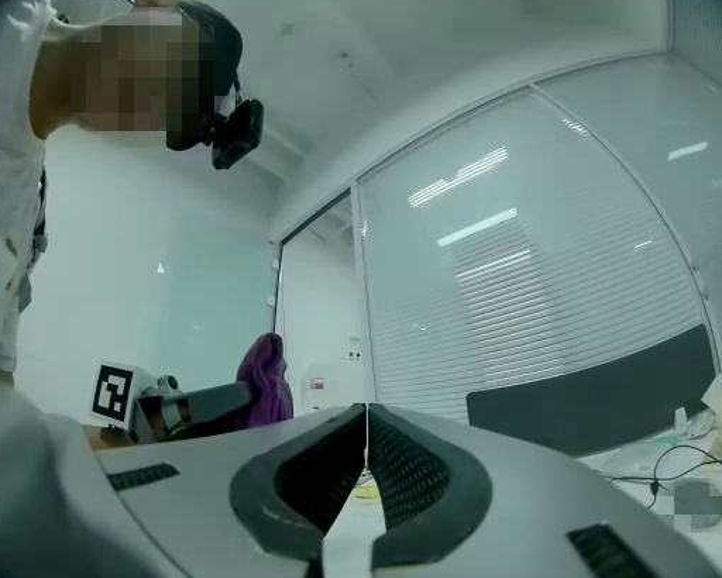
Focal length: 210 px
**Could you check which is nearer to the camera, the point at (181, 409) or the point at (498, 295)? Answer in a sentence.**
Depth-wise, of the point at (181, 409) and the point at (498, 295), the nearer is the point at (181, 409).

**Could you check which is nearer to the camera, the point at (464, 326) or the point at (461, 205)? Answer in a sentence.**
Depth-wise, of the point at (464, 326) and the point at (461, 205), the nearer is the point at (464, 326).

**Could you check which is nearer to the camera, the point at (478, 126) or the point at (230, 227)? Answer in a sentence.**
Depth-wise, of the point at (478, 126) and the point at (230, 227), the nearer is the point at (478, 126).

